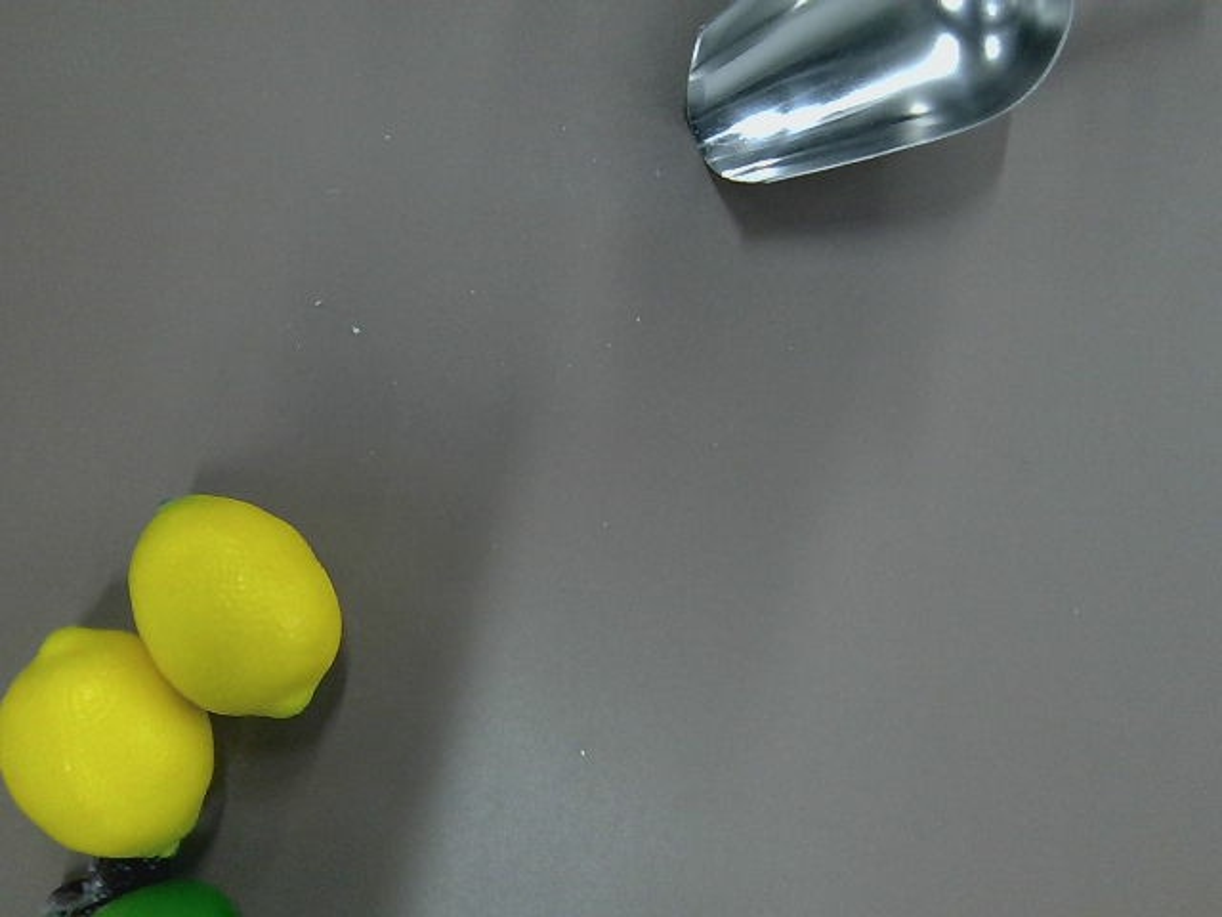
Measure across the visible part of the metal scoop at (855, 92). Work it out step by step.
Real size ≈ 13.5 cm
Opposite edges: (686, 92), (1032, 92)
Size in pixels = 1032 − 686 = 346 px
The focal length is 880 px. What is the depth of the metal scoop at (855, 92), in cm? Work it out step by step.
Distance from the camera = focal length × real size / size in pixels = 880 × 13.5 / 346 = 34.3 cm
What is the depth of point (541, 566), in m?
0.373
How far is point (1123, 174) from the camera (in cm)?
38.0
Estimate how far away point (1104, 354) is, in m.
0.378
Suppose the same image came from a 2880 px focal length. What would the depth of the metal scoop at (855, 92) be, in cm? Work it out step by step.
Distance from the camera = focal length × real size / size in pixels = 2880 × 13.5 / 346 = 112.4 cm
